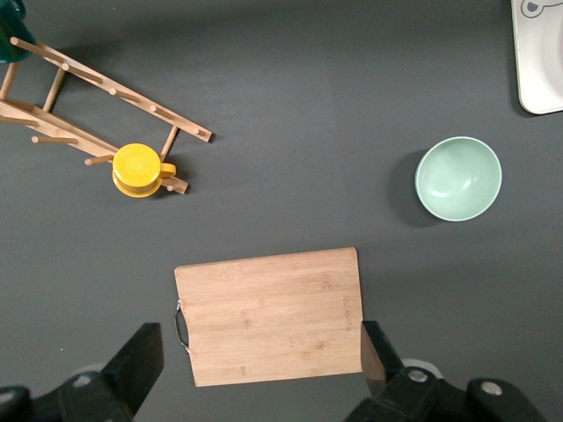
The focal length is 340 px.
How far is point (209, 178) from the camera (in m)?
0.608
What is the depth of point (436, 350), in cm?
63.8
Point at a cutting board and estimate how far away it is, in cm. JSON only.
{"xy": [268, 318], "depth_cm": 62.9}
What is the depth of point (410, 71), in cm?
57.1
